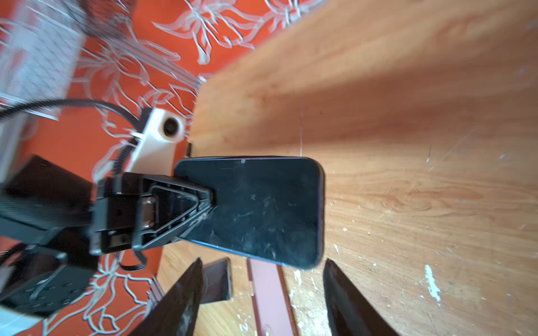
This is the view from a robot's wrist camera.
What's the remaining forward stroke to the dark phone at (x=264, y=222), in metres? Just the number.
0.05

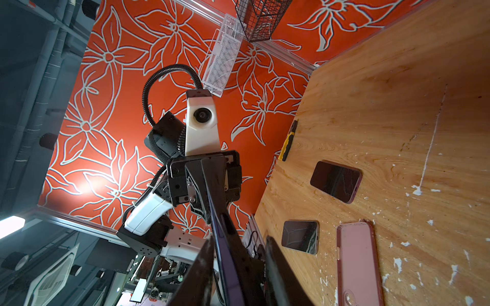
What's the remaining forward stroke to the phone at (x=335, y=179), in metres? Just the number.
0.28

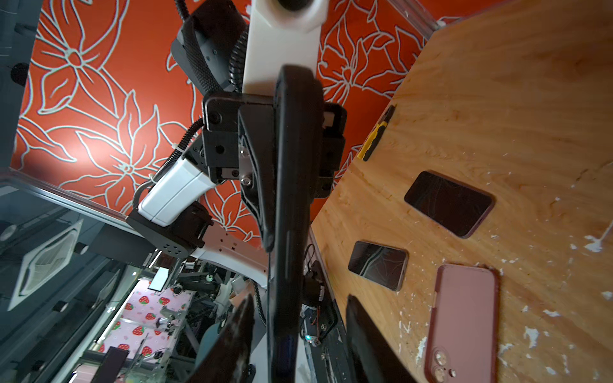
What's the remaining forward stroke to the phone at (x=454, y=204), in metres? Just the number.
0.24

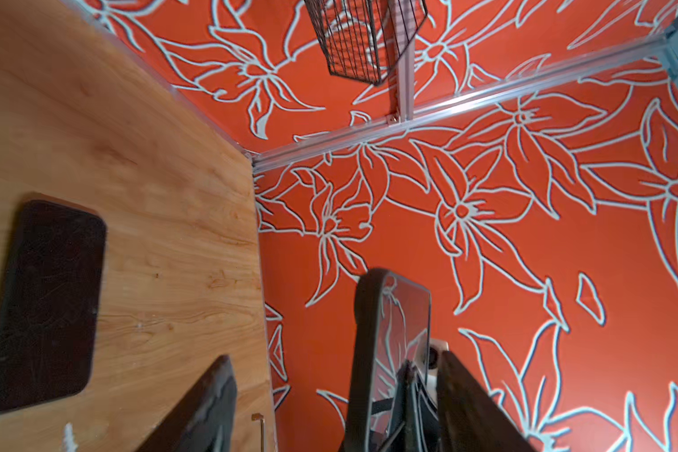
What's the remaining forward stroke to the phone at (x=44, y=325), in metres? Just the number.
0.12

